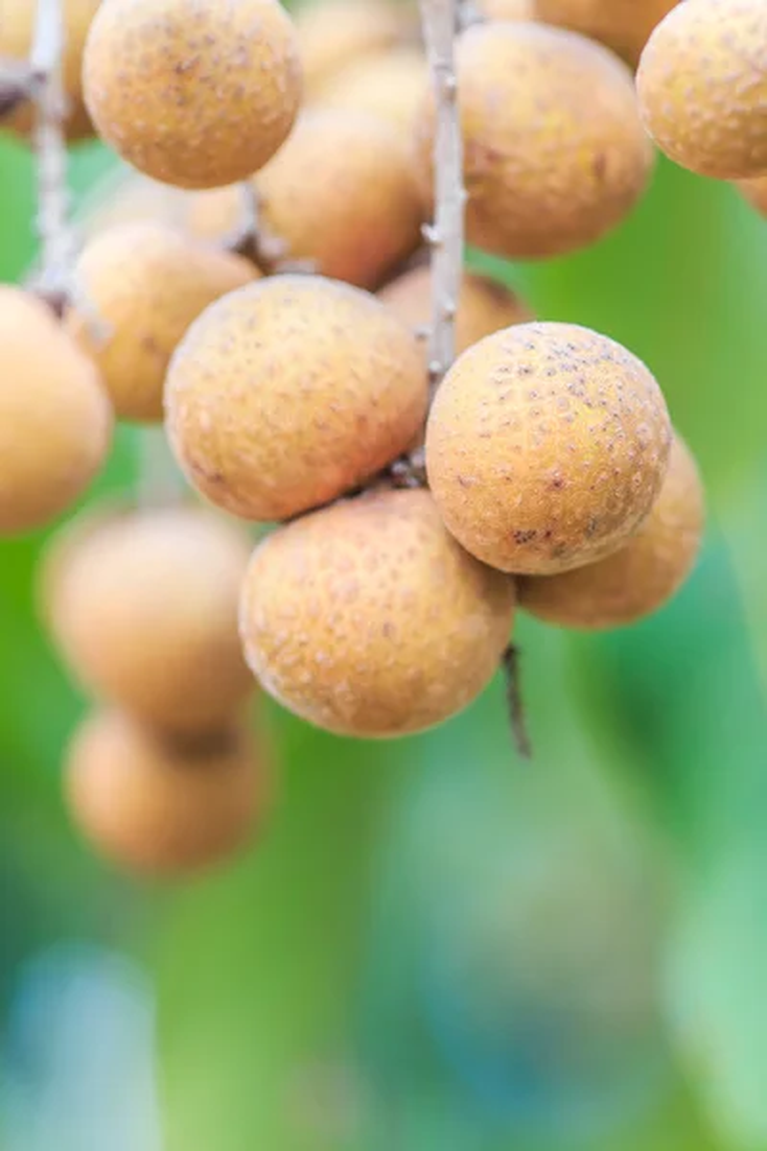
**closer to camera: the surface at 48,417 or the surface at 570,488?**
surface at 570,488

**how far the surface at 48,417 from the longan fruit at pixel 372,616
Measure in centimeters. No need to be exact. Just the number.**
5

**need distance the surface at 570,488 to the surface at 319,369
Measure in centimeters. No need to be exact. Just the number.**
3

